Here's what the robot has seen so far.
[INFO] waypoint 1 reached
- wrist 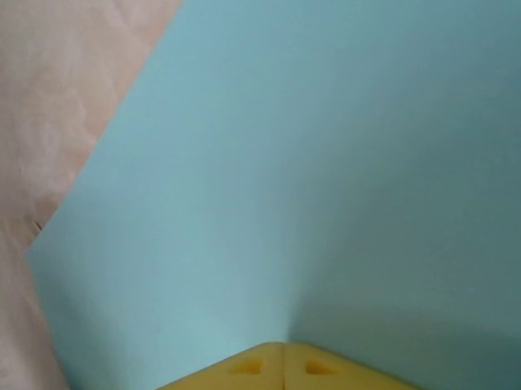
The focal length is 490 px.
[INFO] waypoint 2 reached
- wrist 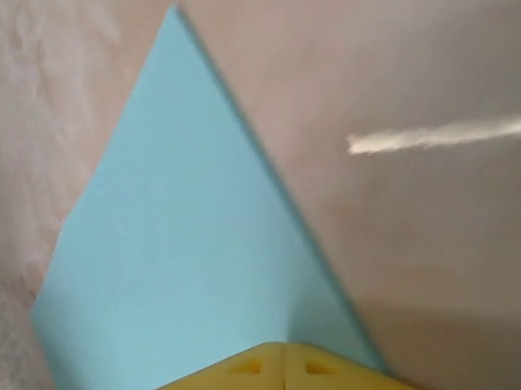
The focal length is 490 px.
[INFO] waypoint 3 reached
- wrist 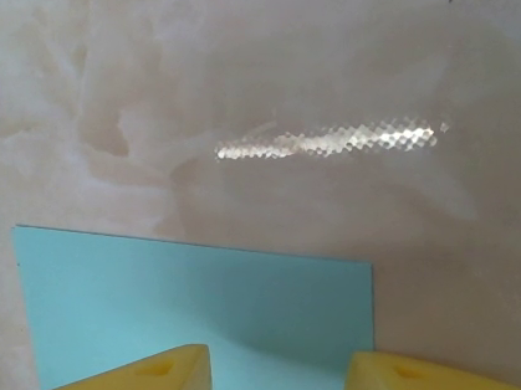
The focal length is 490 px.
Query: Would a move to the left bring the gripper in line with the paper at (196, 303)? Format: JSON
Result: {"answer": true}
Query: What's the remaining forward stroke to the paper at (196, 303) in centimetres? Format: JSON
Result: {"answer_cm": 1.4}
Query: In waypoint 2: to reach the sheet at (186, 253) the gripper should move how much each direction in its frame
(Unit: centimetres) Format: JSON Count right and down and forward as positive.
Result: {"right_cm": -2.4, "down_cm": -0.6, "forward_cm": 2.9}
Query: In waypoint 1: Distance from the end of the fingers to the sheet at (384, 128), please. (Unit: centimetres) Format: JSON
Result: {"answer_cm": 5.1}
